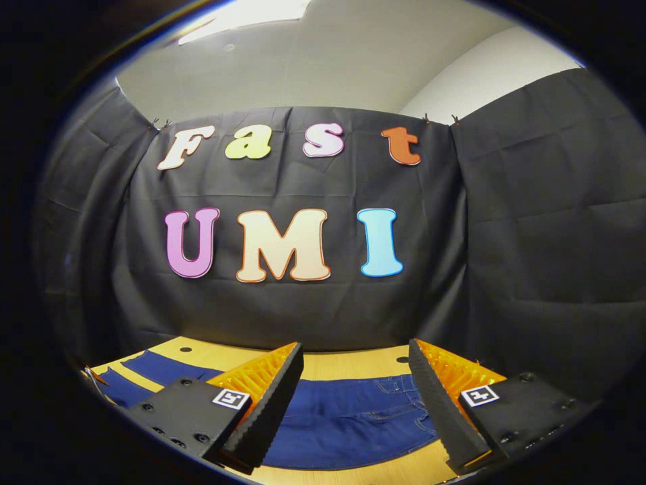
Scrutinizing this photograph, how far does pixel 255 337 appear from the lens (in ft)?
2.512

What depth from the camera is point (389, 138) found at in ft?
2.768

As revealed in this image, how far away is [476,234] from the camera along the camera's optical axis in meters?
0.802

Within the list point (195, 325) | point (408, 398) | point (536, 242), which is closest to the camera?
point (408, 398)

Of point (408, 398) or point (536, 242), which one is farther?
point (536, 242)

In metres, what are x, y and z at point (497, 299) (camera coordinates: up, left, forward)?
(-0.284, -0.748, 0.674)

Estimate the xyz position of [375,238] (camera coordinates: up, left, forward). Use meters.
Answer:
(0.020, -0.201, 0.814)

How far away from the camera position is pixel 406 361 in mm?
625

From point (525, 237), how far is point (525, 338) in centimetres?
48.9

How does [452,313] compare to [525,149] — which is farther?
[452,313]

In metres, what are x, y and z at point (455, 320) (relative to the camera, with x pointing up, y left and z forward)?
(-0.427, -0.621, 0.819)

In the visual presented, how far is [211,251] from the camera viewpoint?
2.512ft

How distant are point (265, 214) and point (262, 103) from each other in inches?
69.34

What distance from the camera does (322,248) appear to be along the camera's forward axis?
0.802 metres

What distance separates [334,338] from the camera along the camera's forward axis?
77.7 cm

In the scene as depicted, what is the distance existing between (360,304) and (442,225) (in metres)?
0.516

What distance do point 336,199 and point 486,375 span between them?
80.0cm

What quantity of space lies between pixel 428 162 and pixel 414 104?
3.544ft

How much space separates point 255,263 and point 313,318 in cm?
32.3

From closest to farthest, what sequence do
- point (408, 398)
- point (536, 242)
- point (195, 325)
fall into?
point (408, 398) < point (536, 242) < point (195, 325)

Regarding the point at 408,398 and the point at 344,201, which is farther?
the point at 344,201

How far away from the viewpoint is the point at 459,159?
841 millimetres

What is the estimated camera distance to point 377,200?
827 mm
